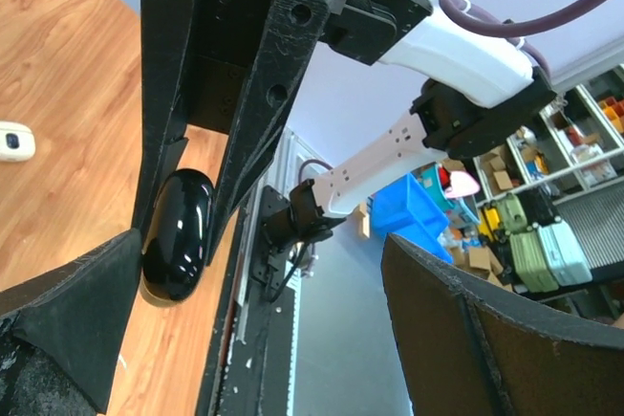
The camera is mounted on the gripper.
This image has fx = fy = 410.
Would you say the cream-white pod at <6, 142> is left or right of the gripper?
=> left
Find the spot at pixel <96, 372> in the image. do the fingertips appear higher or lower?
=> higher
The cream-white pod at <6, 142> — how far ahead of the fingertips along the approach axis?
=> approx. 9.3 in
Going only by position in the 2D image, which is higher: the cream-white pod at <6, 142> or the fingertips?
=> the cream-white pod at <6, 142>
